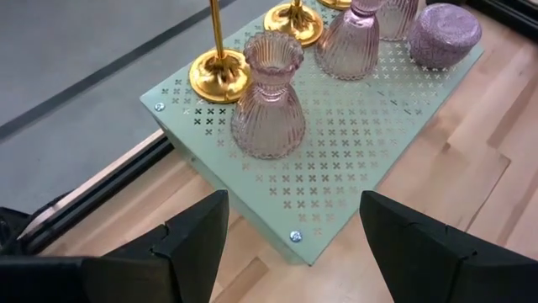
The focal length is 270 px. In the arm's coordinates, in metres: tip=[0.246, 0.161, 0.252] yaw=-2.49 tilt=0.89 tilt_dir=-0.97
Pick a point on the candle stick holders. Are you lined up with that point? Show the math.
Candle stick holders: pixel (220, 74)
Where the gripper would land if it went straight down: (268, 276)
Gap right in the image ≈ -0.054 m
Gap up in the image ≈ 0.155 m
Image right, in the arm's axes = (cos(yaw), sin(yaw)) = (cos(-2.49), sin(-2.49)) = (-0.795, -0.606)
Image up, in the arm's axes = (-sin(yaw), cos(yaw)) = (0.606, -0.795)
Move = gap right × image right + gap up × image up = -0.054 × (-0.795, -0.606) + 0.155 × (0.606, -0.795) = (0.137, -0.091) m
New position = tip + move = (0.246, 0.161) + (0.137, -0.091) = (0.383, 0.070) m
Distance to move = √(0.137² + (-0.091)²) = 0.164 m
Lined up (within 0.02 m)? 0.164 ≥ 0.02, so no
